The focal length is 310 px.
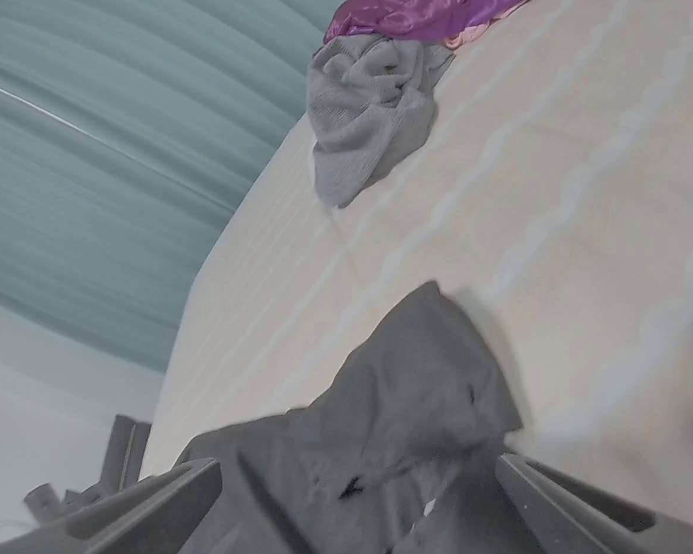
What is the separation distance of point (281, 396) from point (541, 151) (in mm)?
279

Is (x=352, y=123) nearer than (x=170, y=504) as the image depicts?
No

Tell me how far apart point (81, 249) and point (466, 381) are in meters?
2.223

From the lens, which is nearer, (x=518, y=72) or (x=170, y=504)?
(x=170, y=504)

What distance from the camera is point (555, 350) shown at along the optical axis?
0.112m

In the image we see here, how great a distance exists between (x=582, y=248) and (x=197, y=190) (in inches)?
67.56

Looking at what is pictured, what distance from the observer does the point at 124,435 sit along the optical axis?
68.62 inches

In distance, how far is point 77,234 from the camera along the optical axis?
4.874ft

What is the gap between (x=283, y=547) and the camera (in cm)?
16.6

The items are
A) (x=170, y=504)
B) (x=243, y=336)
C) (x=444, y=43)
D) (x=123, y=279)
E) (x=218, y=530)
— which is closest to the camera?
(x=170, y=504)

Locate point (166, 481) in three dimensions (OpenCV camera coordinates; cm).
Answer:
(-4.9, 5.3, 6.4)

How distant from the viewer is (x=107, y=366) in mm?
1997

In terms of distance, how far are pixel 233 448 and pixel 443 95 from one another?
0.438 m

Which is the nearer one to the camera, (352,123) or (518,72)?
(518,72)

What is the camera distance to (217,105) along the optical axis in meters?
1.291

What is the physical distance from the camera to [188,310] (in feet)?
3.690

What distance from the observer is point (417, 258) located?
0.688 ft

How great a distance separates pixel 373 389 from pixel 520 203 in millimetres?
135

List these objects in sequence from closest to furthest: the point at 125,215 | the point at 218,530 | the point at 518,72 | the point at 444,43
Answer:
the point at 518,72, the point at 218,530, the point at 444,43, the point at 125,215

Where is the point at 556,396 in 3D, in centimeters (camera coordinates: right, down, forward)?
(8.6, 4.7, 10.3)

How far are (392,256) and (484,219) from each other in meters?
0.076

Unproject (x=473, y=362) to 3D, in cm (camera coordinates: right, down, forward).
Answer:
(5.6, 3.7, 12.4)

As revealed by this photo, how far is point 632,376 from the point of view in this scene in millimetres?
82
